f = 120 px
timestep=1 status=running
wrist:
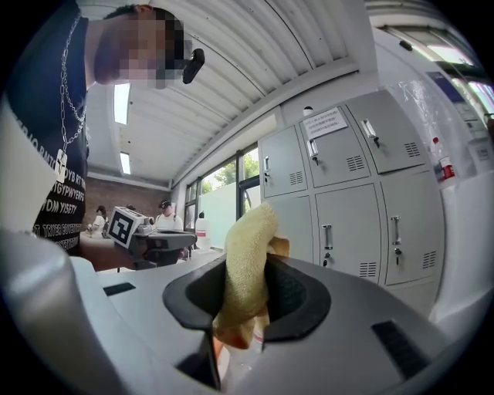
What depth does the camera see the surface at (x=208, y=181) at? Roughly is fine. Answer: Approximately 10 feet.
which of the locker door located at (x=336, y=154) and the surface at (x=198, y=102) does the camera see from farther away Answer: The surface at (x=198, y=102).
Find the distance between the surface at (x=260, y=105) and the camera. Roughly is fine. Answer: Approximately 5 feet.
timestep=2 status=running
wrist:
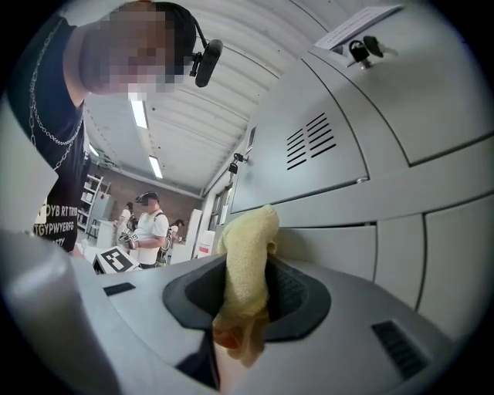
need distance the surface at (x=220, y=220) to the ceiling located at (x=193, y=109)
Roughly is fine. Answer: Approximately 8 feet.
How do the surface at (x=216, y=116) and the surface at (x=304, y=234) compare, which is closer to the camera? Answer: The surface at (x=304, y=234).
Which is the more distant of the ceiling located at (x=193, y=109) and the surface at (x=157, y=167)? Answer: The surface at (x=157, y=167).
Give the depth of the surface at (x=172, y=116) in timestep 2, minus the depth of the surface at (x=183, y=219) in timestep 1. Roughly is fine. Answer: -7 feet.
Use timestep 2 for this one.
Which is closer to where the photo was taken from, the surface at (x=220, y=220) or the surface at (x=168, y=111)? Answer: The surface at (x=168, y=111).
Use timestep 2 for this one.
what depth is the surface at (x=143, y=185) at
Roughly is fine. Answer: Approximately 12 feet.
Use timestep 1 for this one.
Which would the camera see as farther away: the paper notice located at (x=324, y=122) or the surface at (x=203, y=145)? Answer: The surface at (x=203, y=145).
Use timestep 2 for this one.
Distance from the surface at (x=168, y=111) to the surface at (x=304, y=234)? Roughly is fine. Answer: Approximately 8 feet.
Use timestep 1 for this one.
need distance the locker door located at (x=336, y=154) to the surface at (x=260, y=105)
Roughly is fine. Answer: Approximately 5 feet.
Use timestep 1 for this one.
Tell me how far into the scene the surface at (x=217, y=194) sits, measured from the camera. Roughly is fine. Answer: Approximately 8 feet.
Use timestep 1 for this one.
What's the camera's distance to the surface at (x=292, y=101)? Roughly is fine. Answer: Approximately 4 feet.
